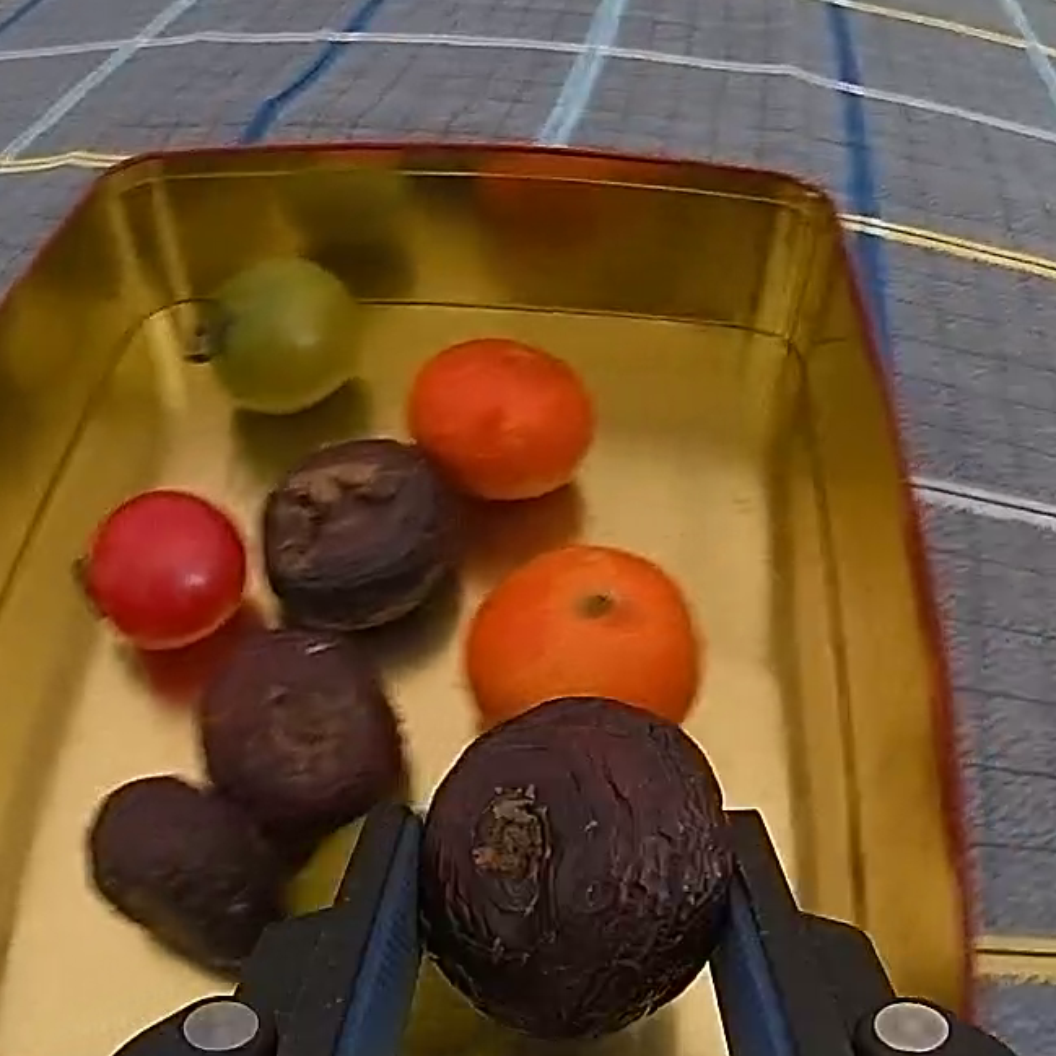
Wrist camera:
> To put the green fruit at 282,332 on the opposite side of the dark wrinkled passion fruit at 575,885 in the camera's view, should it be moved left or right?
right
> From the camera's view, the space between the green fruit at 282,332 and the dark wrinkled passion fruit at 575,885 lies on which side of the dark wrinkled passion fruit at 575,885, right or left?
left
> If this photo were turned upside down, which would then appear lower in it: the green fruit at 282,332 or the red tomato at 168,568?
the green fruit
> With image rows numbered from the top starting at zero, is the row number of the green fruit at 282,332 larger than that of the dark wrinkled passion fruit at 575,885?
no
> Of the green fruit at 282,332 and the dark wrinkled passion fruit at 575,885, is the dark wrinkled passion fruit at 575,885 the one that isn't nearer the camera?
no
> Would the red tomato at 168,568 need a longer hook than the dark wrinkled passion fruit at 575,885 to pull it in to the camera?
yes
